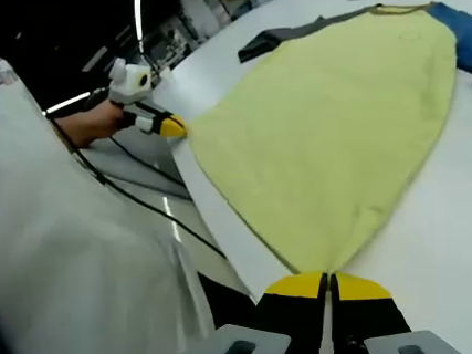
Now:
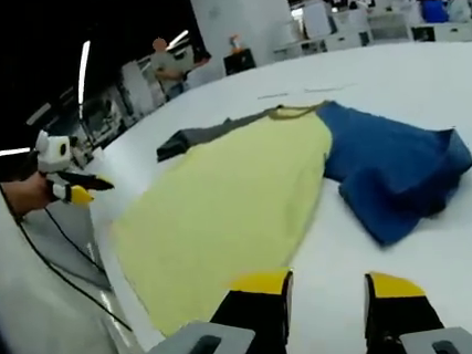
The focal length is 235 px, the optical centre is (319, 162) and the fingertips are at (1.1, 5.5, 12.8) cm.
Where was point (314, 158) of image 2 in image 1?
[442, 48]
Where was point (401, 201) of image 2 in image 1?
out of view
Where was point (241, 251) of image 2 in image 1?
[370, 138]
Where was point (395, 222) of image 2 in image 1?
out of view
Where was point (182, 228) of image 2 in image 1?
[286, 117]
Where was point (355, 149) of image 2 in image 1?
out of view
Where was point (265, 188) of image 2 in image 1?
[388, 74]
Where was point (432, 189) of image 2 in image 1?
out of view
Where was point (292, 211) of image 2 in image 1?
[429, 98]
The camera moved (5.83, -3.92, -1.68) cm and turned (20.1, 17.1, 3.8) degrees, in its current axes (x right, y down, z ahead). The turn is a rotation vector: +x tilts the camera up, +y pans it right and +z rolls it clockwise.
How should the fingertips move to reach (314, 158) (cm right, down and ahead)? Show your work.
Same point in image 1: (442, 48)
Lens distortion: too large to triangulate
Depth by eye ~ 27.1 cm
Right of the camera = (x - centre x) * depth / focal length = (314 - 319) * 27.1 / 235 = -0.6 cm
Down from the camera = (y - centre y) * depth / focal length = (158 - 162) * 27.1 / 235 = -0.5 cm
From the fingertips = (right, down, depth) - fingertips = (-0.6, -0.5, 27.1) - (1.1, 5.5, 12.8) = (-1.7, -6.0, 14.3) cm
Between the fingers? no
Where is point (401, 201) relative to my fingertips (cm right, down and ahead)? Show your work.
Same point in image 1: out of view, so can't triangulate
Depth by eye ~ 18.4 cm
Right of the camera ~ 6.8 cm
Down from the camera ~ 3.3 cm
From the fingertips = (right, down, depth) - fingertips = (6.8, 3.3, 18.4) - (1.1, 5.5, 12.8) = (5.7, -2.2, 5.6) cm
Between the fingers? no
